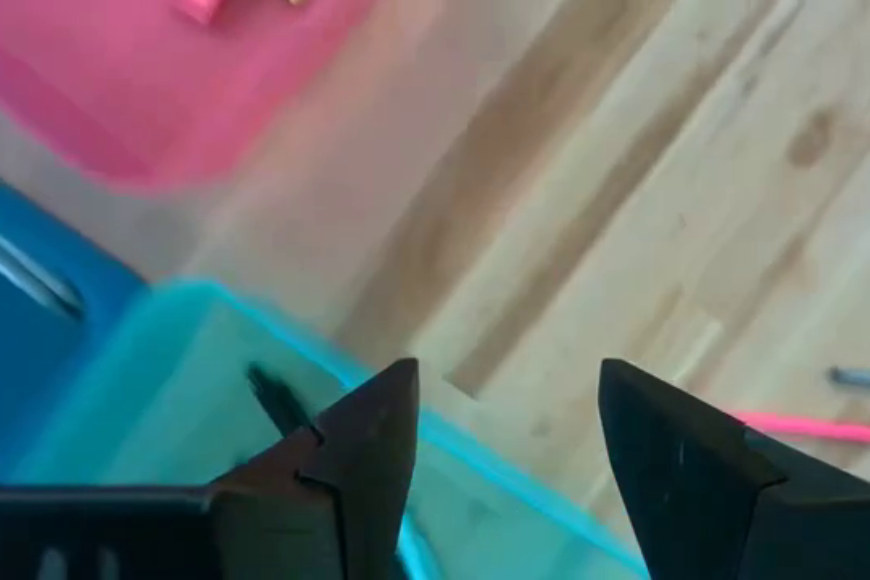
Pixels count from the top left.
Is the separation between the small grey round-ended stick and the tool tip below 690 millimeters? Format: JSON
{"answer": true}

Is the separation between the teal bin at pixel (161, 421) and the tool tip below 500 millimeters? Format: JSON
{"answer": true}

